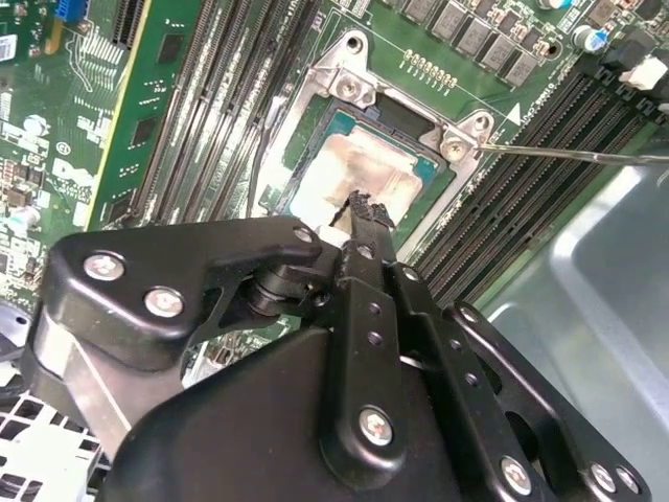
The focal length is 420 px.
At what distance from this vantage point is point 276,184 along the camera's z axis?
16.8cm

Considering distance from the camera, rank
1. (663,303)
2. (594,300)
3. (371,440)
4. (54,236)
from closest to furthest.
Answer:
(371,440)
(663,303)
(594,300)
(54,236)

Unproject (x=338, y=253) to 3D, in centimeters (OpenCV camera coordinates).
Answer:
(0.2, 0.1, 12.6)

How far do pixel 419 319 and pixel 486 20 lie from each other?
0.104 m

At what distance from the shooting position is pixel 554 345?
0.165 metres

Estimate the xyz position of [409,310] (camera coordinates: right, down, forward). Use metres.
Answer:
(0.020, 0.016, 0.108)

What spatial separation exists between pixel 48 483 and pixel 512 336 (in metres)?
0.247

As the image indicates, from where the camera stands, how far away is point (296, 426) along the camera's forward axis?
0.063 meters

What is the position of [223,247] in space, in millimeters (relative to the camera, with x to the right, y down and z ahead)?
(-24, 0, 92)

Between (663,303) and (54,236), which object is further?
(54,236)

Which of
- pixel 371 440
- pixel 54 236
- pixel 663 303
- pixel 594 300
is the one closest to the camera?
pixel 371 440

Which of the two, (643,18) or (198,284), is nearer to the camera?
(198,284)

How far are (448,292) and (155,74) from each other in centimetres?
15.2

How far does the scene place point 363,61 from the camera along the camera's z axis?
0.471 feet

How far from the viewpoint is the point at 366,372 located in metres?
0.072

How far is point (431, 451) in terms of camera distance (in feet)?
0.235

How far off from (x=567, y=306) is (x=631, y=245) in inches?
1.31

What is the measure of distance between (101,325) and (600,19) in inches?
6.66

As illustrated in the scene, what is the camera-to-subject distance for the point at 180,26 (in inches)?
4.95

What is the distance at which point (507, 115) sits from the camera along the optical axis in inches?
6.12

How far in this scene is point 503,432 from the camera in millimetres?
74

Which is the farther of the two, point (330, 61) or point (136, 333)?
point (330, 61)

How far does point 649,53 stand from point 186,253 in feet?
0.507
